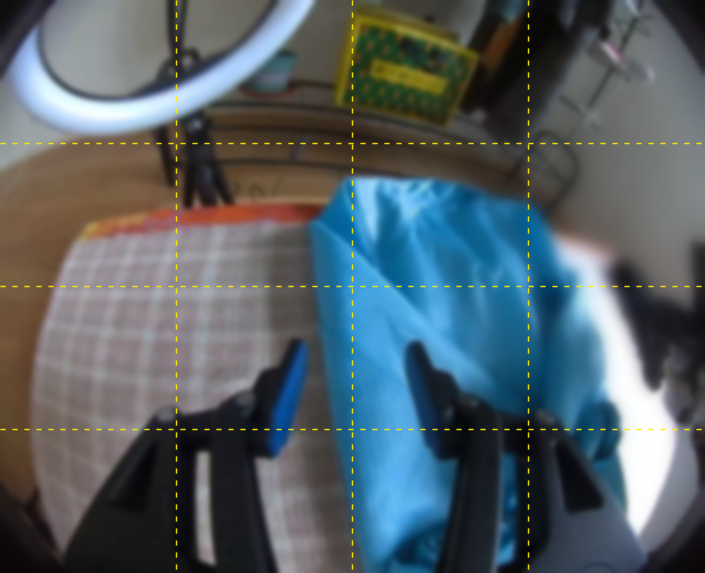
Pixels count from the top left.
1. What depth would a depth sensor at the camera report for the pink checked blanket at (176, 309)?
183 millimeters.
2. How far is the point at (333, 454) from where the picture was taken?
151 millimeters.
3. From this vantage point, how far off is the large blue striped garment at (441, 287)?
225 millimeters.
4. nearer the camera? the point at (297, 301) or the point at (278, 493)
The point at (278, 493).
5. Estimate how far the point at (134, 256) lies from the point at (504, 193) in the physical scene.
1243 millimeters.
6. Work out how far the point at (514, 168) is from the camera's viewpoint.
1106 millimeters.
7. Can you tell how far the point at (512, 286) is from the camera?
224 millimeters.
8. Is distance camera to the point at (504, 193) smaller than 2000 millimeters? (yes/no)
Yes.
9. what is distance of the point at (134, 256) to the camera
197 millimeters.
